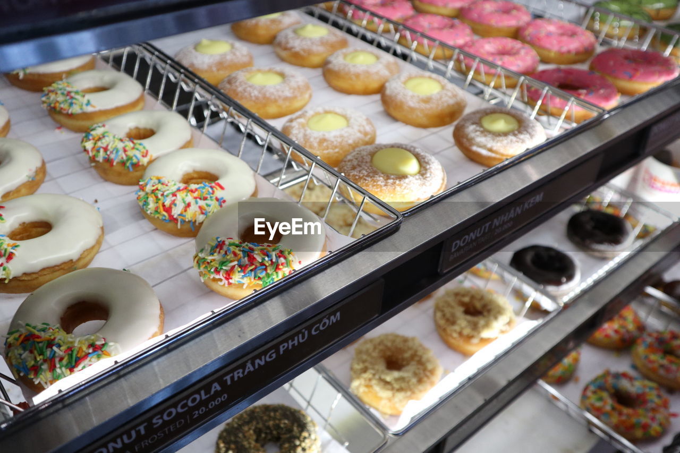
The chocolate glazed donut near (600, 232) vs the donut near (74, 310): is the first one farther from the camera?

Yep

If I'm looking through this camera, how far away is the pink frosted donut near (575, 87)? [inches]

32.2 inches

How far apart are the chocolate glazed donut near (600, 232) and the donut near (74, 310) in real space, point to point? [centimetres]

61.0 centimetres

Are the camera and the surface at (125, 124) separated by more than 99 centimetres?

Nope

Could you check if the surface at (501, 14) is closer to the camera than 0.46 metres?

Nope

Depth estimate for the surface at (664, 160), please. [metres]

1.051 metres

